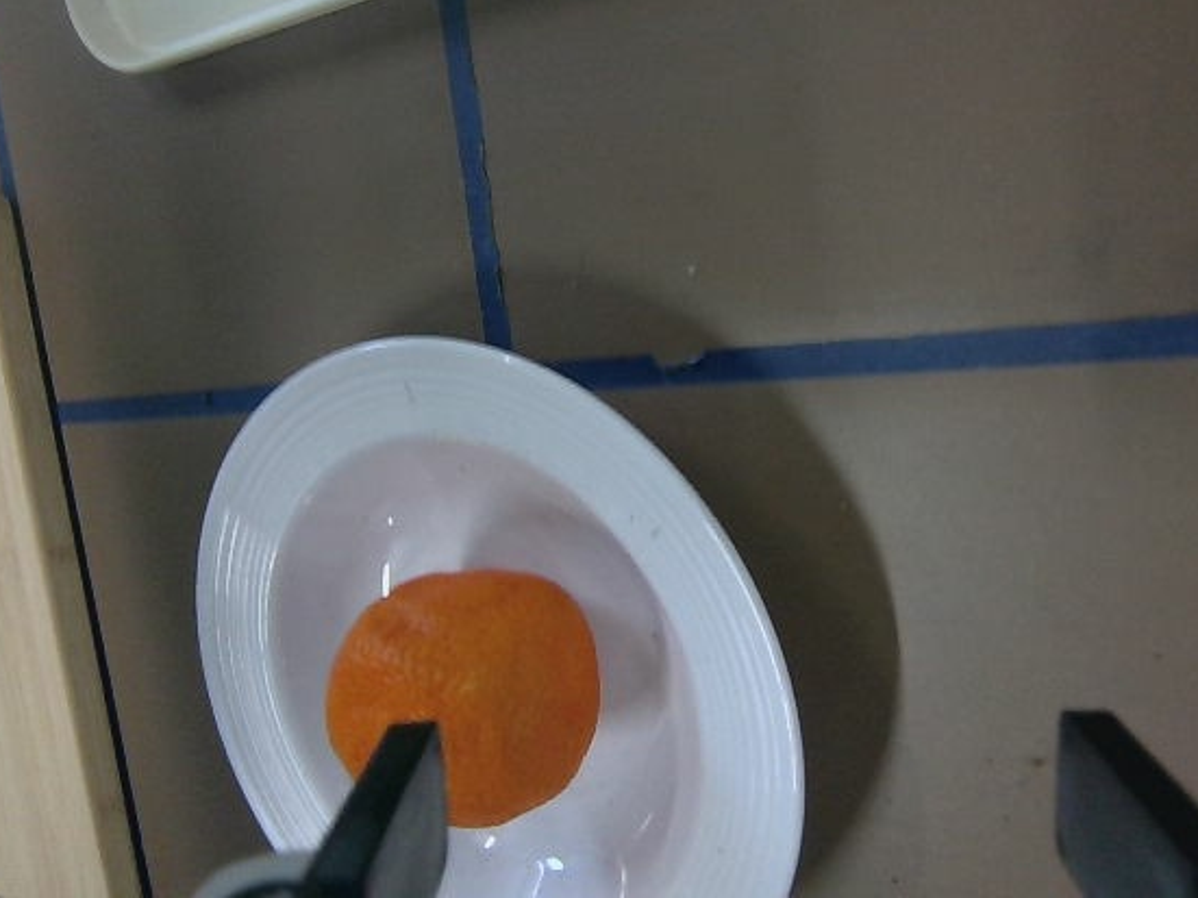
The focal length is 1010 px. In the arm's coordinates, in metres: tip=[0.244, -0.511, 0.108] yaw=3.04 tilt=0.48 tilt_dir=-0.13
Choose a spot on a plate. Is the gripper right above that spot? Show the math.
Plate: pixel (407, 457)
Where the gripper would land: (931, 549)
Gap right in the picture ≈ -0.154 m
Gap up in the picture ≈ 0.020 m
Picture right, in the arm's axes = (cos(yaw), sin(yaw)) = (cos(3.04), sin(3.04)) = (-0.995, 0.101)
Picture up, in the arm's axes = (-sin(yaw), cos(yaw)) = (-0.101, -0.995)
Move = gap right × picture right + gap up × picture up = -0.154 × (-0.995, 0.101) + 0.020 × (-0.101, -0.995) = (0.151, -0.035) m
Target = tip + move = (0.244, -0.511) + (0.151, -0.035) = (0.395, -0.546) m
Distance to move = √(0.151² + (-0.035)²) = 0.155 m
Lined up (within 0.02 m)? 0.155 ≥ 0.02, so no
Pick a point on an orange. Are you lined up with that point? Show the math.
Orange: pixel (483, 653)
Where the gripper would land: (931, 549)
Gap right in the picture ≈ -0.107 m
Gap up in the picture ≈ -0.026 m
Picture right, in the arm's axes = (cos(yaw), sin(yaw)) = (cos(3.04), sin(3.04)) = (-0.995, 0.101)
Picture up, in the arm's axes = (-sin(yaw), cos(yaw)) = (-0.101, -0.995)
Move = gap right × picture right + gap up × picture up = -0.107 × (-0.995, 0.101) + (-0.026) × (-0.101, -0.995) = (0.109, 0.015) m
Target = tip + move = (0.244, -0.511) + (0.109, 0.015) = (0.353, -0.496) m
Distance to move = √(0.109² + 0.015²) = 0.110 m
Lined up (within 0.02 m)? 0.110 ≥ 0.02, so no
